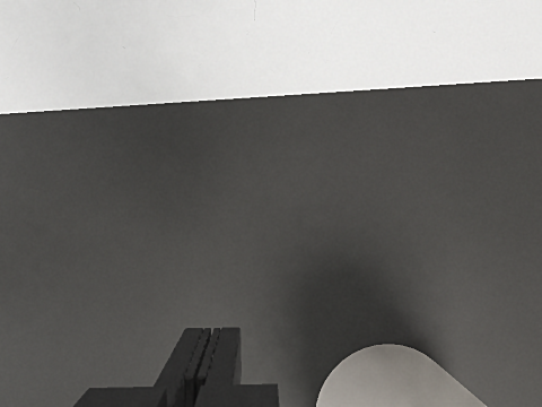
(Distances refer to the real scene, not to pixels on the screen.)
The distance of pixel x=71, y=94 from pixel x=185, y=103 is about 68 millimeters.
In camera coordinates, pixel x=22, y=344 has a depth of 204 millimeters.
Pixel x=158, y=88 lies at roughly 210 millimeters from the camera.
The estimated distance from pixel x=158, y=88 to pixel x=457, y=11 is 194 millimeters.
